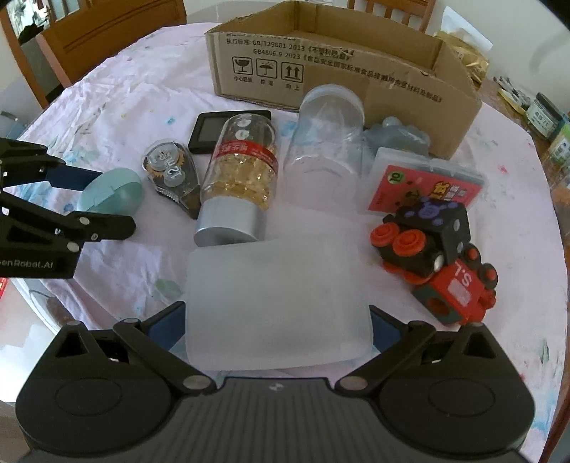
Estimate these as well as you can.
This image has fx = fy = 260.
How far into the scene is the frosted white box at x=278, y=303, counting from the camera?
11.2 centimetres
What's farther from the viewpoint: the toy train at x=427, y=249 or the pink card case at x=427, y=185?
The pink card case
What distance is there between the toy train at x=427, y=249 and the frosted white box at x=278, y=303?
8.2 centimetres
how far away is the point at x=281, y=140 from the camera in this shot
21.3 centimetres
Of the two, the point at x=285, y=177 and the point at x=203, y=235, which is closest to the camera?
The point at x=203, y=235
whether the point at x=301, y=119 is farther from the viewer than the point at x=140, y=352
Yes
Camera-to-point at x=122, y=332 range?
7.5 centimetres
Given 7 centimetres, is the point at x=422, y=274 nearer the camera than that?
No
